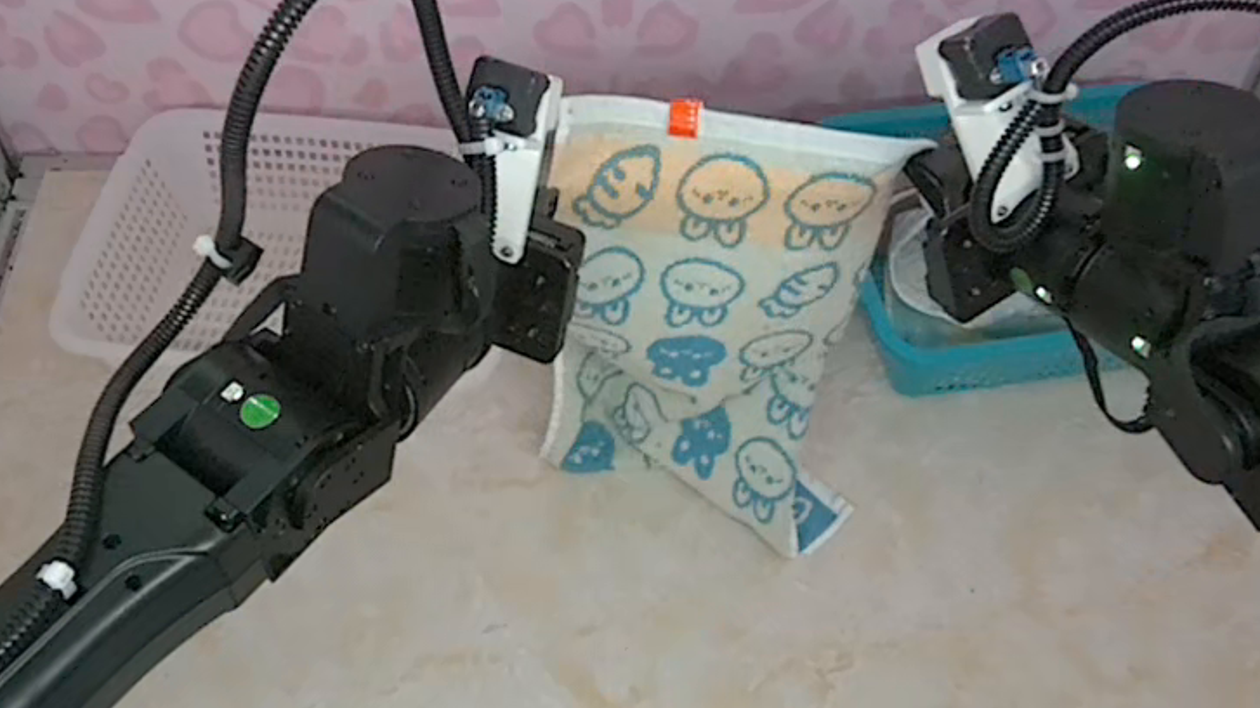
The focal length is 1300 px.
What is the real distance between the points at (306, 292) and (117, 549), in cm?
12.3
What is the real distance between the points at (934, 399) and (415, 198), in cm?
65.6
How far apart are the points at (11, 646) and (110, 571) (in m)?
0.040
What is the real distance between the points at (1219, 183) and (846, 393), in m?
0.579
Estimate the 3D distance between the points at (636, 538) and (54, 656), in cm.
57.9
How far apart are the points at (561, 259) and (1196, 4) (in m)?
0.292
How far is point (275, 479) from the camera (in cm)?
48.9
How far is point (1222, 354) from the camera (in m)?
0.510
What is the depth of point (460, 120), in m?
0.576
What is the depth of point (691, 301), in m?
0.779
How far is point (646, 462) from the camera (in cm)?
100.8
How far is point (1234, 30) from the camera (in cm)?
116.4
